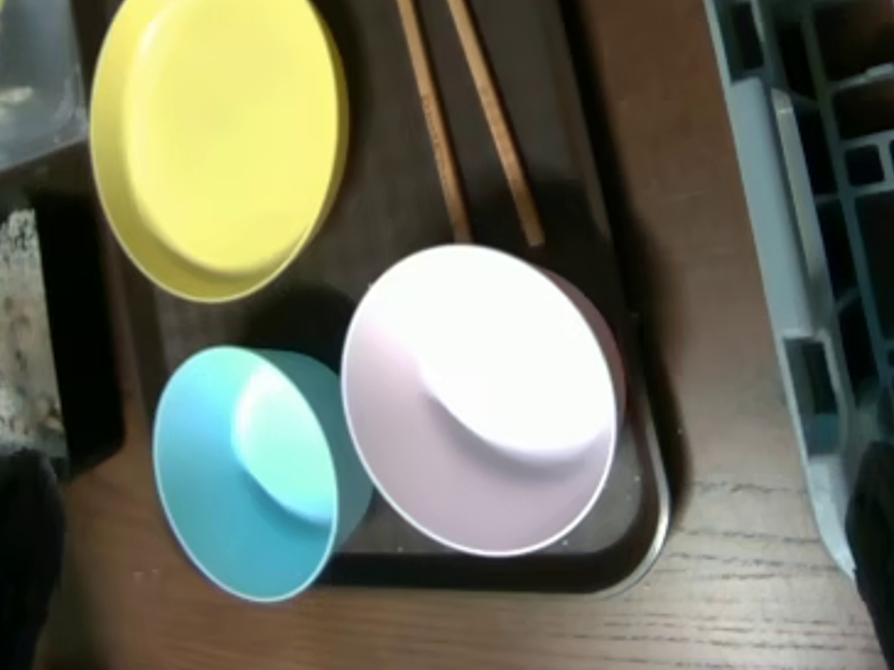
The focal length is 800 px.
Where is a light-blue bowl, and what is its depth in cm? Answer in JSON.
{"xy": [264, 484], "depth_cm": 42.4}
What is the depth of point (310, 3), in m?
0.370
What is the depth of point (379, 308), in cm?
33.4
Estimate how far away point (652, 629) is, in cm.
31.9
